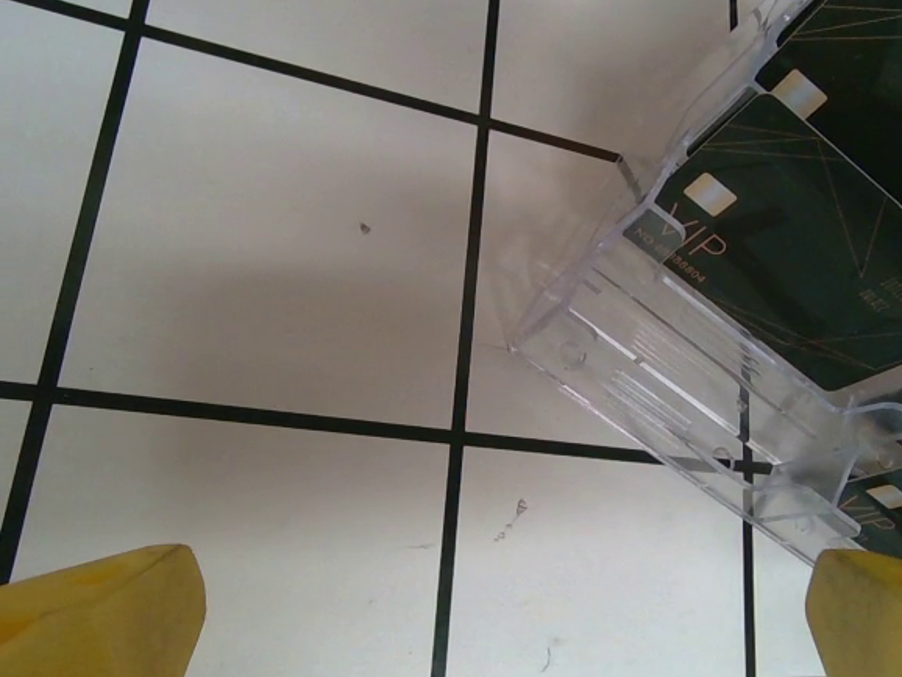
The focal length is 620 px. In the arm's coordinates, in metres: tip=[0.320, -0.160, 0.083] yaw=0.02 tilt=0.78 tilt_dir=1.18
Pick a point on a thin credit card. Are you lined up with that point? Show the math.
Thin credit card: at (796, 247)
Going straight down, the gripper lands at: (399, 546)
Error right in the picture ≈ 0.087 m
Error up in the picture ≈ 0.074 m
Picture right, in the arm's axes = (cos(yaw), sin(yaw)) = (cos(0.02), sin(0.02)) = (1.000, 0.020)
Picture up, in the arm's axes = (-sin(yaw), cos(yaw)) = (-0.020, 1.000)
Move = error right × picture right + error up × picture up = 0.087 × (1.000, 0.020) + 0.074 × (-0.020, 1.000) = (0.086, 0.076) m
New position = tip + move = (0.320, -0.160) + (0.086, 0.076) = (0.406, -0.084) m
Length of the move = √(0.086² + 0.076²) = 0.115 m
Lined up (within 0.02 m)? 0.115 ≥ 0.02, so no
